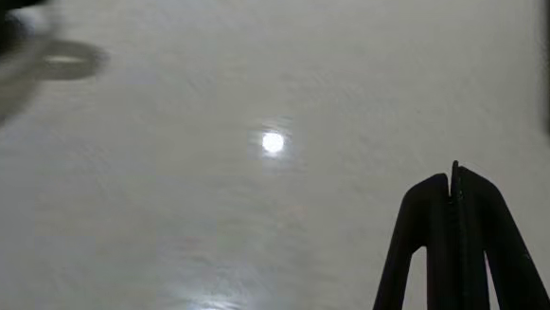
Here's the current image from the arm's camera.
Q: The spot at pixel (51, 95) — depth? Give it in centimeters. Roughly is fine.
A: 37 cm
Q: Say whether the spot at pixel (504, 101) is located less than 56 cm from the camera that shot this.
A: Yes
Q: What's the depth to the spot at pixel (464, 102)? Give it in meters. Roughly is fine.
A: 0.37 m
